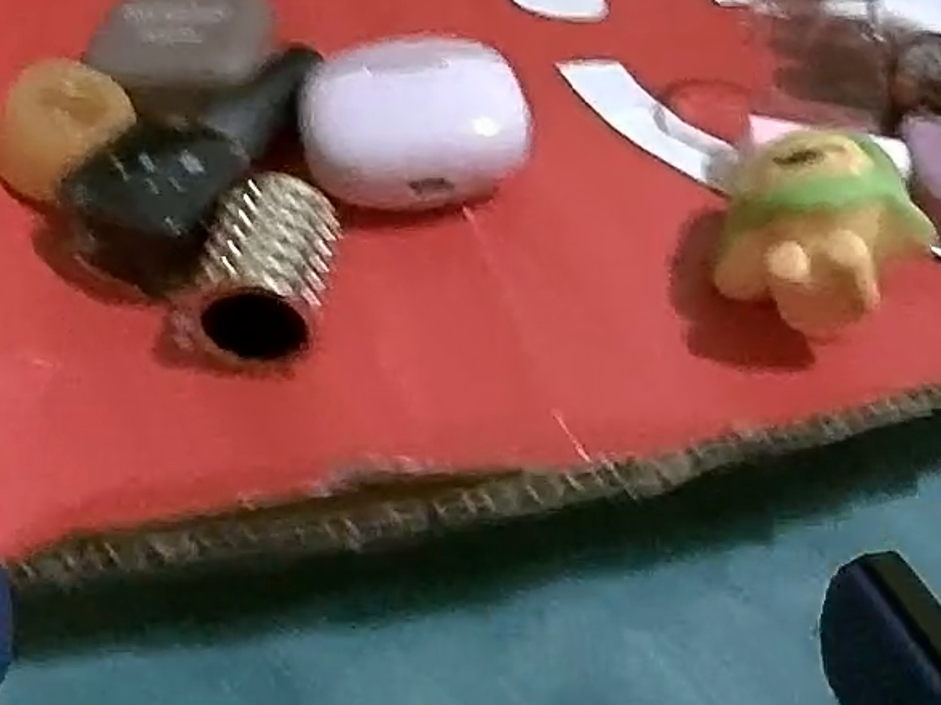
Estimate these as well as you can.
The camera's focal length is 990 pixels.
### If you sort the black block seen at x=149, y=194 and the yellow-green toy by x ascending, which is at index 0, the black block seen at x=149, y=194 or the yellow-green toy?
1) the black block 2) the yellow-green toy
1

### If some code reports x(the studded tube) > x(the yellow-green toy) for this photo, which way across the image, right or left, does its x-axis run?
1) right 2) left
2

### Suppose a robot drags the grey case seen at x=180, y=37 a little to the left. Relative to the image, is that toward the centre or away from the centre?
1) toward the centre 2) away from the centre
2

